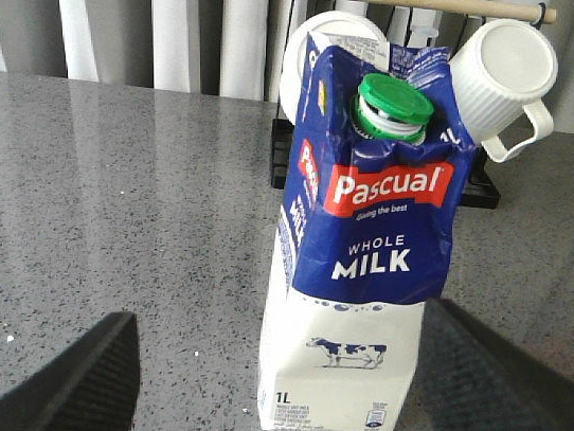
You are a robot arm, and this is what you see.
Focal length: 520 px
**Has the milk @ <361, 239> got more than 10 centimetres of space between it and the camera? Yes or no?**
yes

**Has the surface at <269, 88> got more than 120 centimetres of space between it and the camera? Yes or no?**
no

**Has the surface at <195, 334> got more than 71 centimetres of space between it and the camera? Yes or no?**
no

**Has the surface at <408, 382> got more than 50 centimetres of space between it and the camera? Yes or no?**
no

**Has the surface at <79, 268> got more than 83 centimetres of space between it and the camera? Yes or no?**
no

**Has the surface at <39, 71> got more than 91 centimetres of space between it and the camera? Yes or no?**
no

